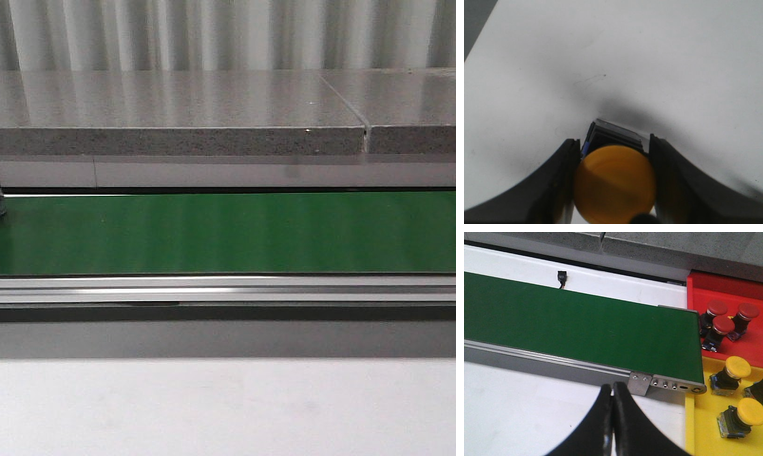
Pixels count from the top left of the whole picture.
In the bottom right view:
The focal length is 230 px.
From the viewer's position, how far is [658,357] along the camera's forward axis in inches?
14.20

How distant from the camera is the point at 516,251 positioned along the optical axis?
61.8 cm

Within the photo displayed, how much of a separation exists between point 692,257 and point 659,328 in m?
0.223

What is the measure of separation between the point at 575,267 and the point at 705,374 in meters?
0.404

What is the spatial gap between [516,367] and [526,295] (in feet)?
0.430

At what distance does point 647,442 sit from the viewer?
0.216 feet

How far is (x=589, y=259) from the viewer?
591 mm

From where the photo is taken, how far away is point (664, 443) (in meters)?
0.065

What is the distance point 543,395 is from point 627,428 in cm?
33.7

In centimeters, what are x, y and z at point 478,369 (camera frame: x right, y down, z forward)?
(-23.2, 5.4, 40.3)

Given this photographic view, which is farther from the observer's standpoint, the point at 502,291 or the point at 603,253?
the point at 603,253

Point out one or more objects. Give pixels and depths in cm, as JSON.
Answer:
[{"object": "red tray", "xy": [744, 284], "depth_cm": 54.5}, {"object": "small black connector", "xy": [561, 277], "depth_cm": 55.0}, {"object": "yellow tray", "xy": [707, 437], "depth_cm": 35.7}]

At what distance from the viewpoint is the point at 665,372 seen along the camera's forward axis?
345 mm

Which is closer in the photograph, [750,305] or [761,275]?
[750,305]

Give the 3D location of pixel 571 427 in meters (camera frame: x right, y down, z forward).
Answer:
(-0.062, 0.136, 0.354)

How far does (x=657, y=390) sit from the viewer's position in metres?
0.400

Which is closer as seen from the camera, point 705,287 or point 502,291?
point 502,291

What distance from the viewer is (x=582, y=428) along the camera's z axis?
0.245 ft
